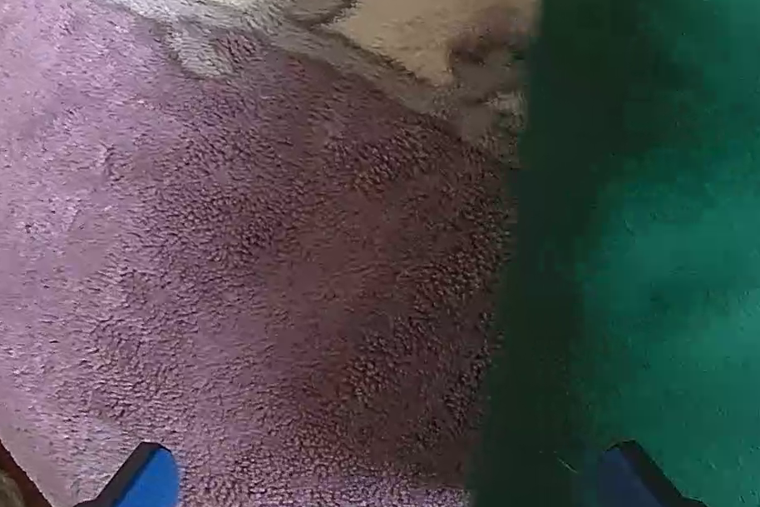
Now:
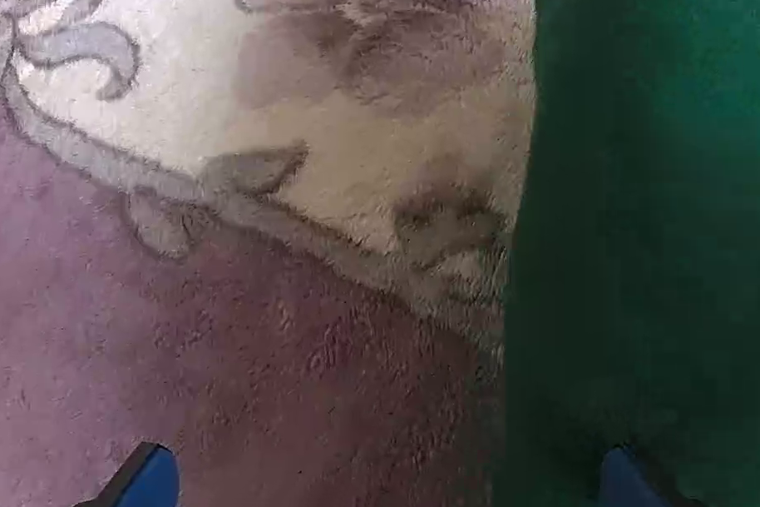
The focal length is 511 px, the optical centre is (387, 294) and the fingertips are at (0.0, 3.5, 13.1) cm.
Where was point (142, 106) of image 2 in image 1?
out of view
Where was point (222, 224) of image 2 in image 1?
[270, 49]
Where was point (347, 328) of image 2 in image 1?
[396, 148]
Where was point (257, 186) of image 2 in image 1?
[310, 17]
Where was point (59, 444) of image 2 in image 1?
[63, 276]
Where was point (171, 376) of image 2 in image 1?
[201, 194]
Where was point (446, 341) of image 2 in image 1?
[495, 170]
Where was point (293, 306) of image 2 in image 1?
[340, 125]
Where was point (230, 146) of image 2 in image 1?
out of view
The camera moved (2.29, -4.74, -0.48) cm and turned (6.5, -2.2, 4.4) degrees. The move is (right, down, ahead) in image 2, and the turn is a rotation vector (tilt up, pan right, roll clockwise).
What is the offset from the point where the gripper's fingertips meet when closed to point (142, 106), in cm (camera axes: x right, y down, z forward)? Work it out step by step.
Same point in image 1: out of view, so can't triangulate
Depth ~ 23.1 cm
Right of the camera ~ -12.8 cm
Down from the camera ~ -9.7 cm
From the fingertips = (right, down, depth) - fingertips = (-12.8, -9.7, 23.1) - (0.0, 3.5, 13.1) = (-12.8, -13.2, 10.0) cm
Between the fingers? no
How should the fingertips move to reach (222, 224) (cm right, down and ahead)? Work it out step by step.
Same point in image 1: (270, 49)
Lens distortion: too large to triangulate
Depth ~ 21.3 cm
Right of the camera ~ -7.2 cm
Down from the camera ~ -3.0 cm
From the fingertips = (right, down, depth) - fingertips = (-7.2, -3.0, 21.3) - (0.0, 3.5, 13.1) = (-7.2, -6.5, 8.2) cm
Between the fingers? no
